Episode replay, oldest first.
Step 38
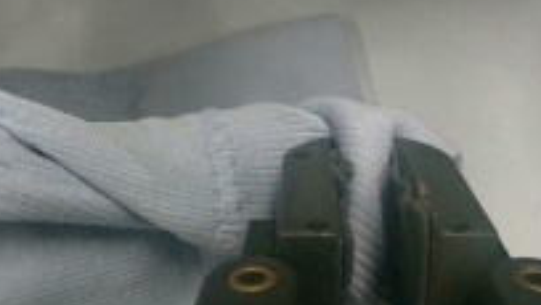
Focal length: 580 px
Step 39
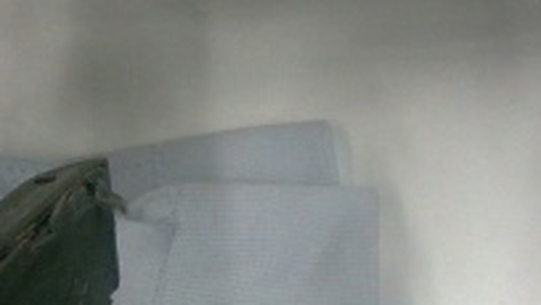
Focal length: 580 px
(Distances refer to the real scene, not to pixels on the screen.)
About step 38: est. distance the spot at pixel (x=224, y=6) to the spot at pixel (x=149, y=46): 0.031 meters
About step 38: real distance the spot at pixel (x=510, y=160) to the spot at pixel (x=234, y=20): 0.110 meters
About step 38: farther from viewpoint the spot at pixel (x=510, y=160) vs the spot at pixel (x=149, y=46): The spot at pixel (x=149, y=46)
